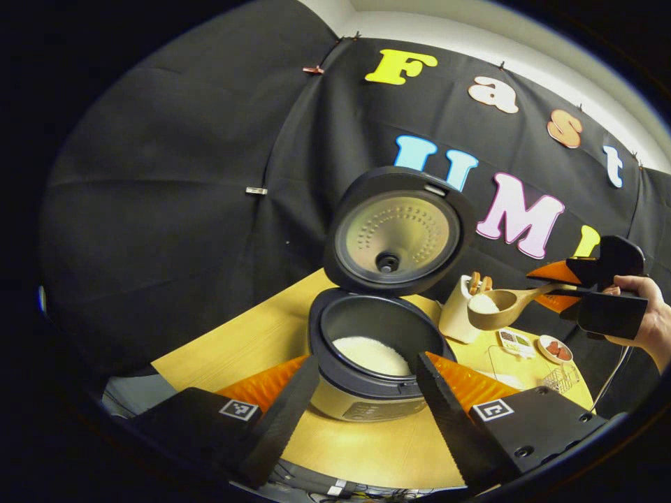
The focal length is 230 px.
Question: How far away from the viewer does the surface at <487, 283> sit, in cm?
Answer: About 51.4 centimetres.

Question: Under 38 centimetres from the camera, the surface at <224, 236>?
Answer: No.

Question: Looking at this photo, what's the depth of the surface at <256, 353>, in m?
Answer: About 0.358 metres.

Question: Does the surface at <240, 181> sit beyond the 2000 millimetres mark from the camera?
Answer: No.

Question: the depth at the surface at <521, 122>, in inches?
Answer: About 21.8 inches.

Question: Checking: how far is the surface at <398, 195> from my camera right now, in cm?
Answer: About 27.6 centimetres.

